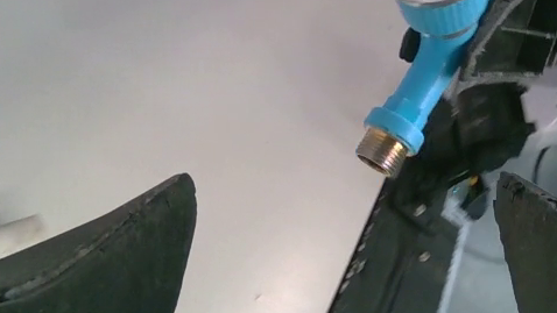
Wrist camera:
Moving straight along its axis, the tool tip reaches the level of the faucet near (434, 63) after 7.8 centimeters.
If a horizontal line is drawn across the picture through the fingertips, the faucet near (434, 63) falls above it.
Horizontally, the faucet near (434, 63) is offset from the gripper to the right.
